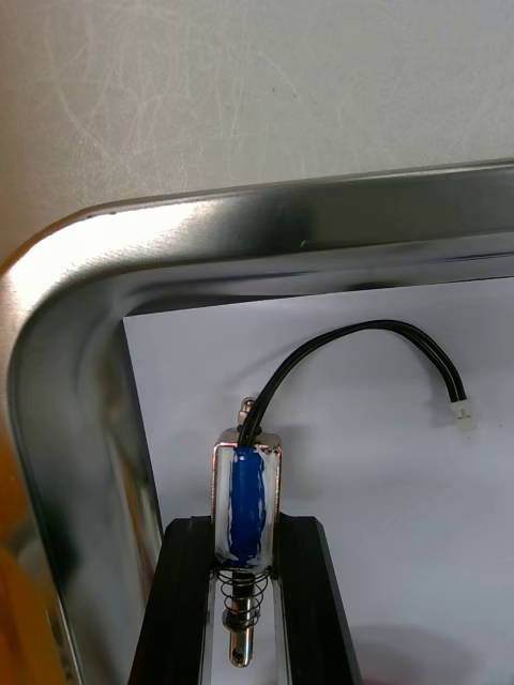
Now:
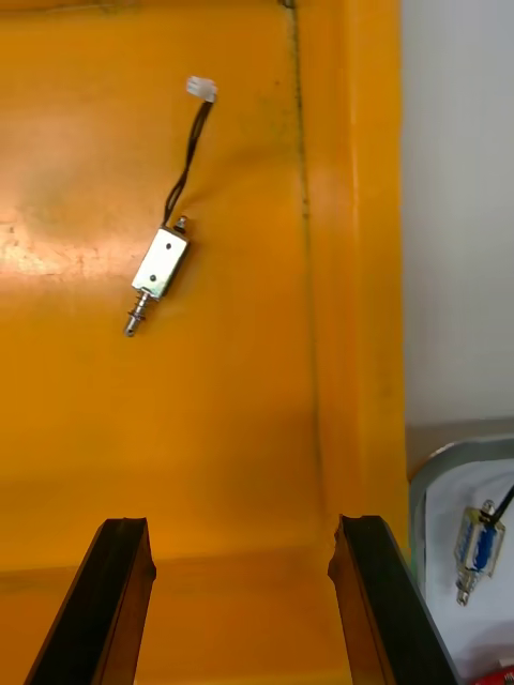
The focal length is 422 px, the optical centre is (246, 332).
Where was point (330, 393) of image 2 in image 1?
out of view
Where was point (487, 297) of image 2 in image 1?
out of view
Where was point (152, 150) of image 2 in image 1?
out of view
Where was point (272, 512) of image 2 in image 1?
out of view
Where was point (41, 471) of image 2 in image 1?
out of view
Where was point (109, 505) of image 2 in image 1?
out of view
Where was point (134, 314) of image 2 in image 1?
out of view
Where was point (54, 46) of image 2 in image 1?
out of view
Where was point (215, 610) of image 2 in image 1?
out of view
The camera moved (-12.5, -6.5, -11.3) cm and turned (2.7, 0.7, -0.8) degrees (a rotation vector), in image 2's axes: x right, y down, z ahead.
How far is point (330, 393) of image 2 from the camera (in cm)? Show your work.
Match in image 1: out of view, so can't triangulate
Depth by eye ≈ 18.7 cm
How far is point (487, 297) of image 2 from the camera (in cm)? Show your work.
Match in image 1: out of view, so can't triangulate
Depth by eye ≈ 20.4 cm
